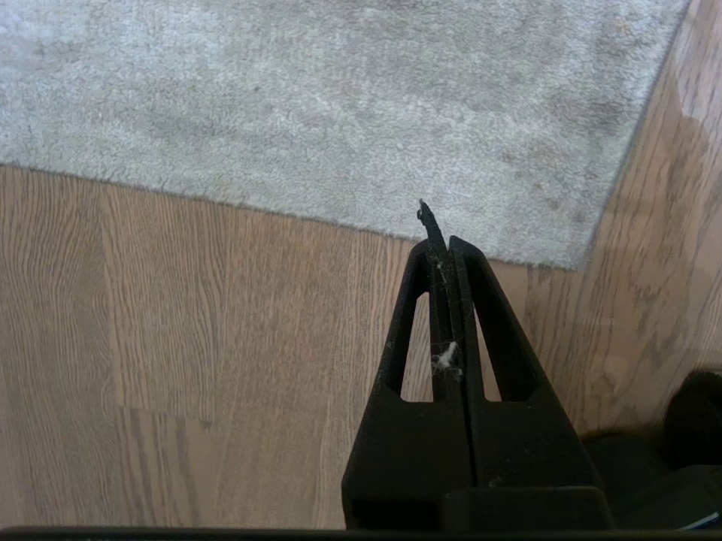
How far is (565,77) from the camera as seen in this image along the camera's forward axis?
0.409m

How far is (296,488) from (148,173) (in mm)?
431

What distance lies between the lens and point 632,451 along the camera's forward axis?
495 mm

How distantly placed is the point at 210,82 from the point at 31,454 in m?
0.574

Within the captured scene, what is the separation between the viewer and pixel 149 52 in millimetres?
445

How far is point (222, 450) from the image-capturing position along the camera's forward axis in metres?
0.635

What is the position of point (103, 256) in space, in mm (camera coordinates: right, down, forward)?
(-272, -14, 541)

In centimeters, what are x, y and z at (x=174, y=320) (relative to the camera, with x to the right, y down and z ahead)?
(-20.7, 5.6, 56.2)

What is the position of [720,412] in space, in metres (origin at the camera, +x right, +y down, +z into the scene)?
(0.351, 0.140, 0.443)

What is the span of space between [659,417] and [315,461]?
42.5 centimetres

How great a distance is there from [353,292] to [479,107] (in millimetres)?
224

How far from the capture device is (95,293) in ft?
1.850

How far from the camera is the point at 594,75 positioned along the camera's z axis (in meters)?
0.405

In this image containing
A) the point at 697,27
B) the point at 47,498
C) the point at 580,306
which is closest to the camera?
the point at 697,27

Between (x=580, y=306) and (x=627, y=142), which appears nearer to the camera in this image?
(x=627, y=142)

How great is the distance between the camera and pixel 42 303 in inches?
23.01

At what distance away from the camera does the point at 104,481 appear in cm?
69.5

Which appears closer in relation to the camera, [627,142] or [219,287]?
[627,142]

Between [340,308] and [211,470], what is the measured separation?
0.307 m

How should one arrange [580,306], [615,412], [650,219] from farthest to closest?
1. [615,412]
2. [580,306]
3. [650,219]

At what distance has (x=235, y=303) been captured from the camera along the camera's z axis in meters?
0.543

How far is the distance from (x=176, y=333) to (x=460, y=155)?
0.369 meters

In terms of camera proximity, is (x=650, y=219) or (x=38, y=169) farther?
(x=38, y=169)
